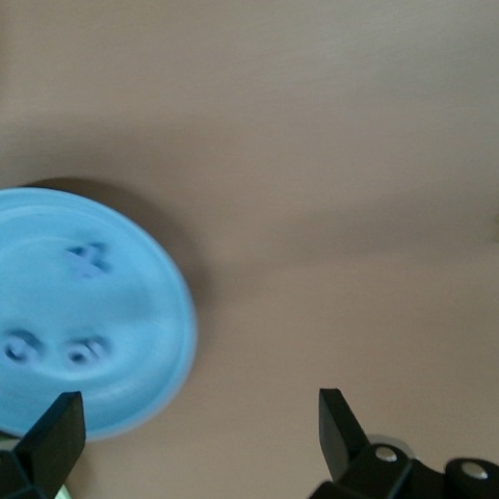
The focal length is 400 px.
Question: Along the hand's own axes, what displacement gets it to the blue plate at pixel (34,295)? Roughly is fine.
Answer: 128 mm left, then 13 mm up, then 129 mm forward

